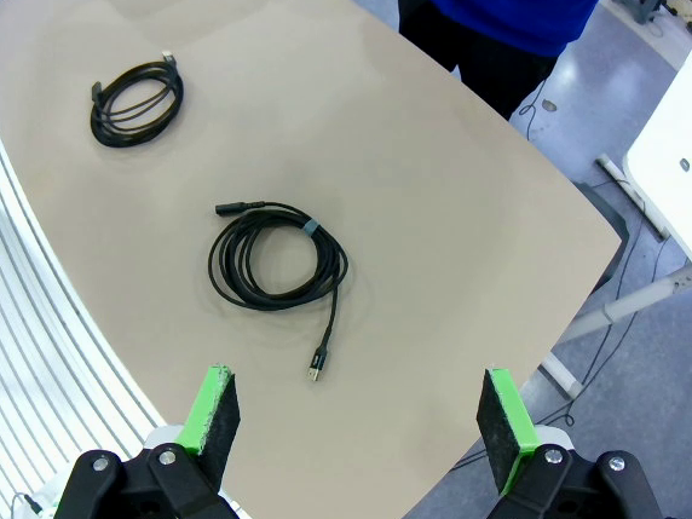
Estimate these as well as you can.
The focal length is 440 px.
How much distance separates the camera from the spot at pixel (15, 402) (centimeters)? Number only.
50.1

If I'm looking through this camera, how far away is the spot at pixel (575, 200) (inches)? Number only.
22.5

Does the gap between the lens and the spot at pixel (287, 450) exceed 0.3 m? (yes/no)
yes

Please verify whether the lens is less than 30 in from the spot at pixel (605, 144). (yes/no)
no

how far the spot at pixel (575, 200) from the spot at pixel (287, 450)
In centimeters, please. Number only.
50.6

